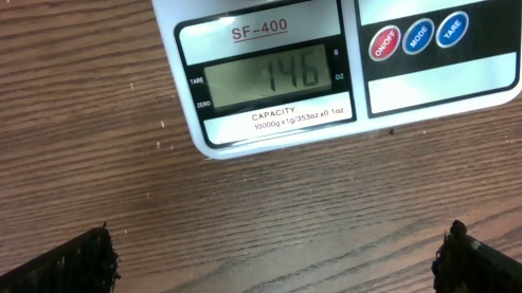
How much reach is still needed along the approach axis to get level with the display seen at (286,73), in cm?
7.1 centimetres
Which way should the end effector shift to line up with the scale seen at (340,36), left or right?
right
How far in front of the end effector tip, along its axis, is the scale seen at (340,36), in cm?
7.4 centimetres
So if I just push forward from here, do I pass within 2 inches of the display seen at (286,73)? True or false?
true
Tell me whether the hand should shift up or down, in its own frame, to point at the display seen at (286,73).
up
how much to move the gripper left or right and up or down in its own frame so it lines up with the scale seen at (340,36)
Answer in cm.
right 2.4 centimetres; up 4.3 centimetres
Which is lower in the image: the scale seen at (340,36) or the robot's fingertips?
the robot's fingertips
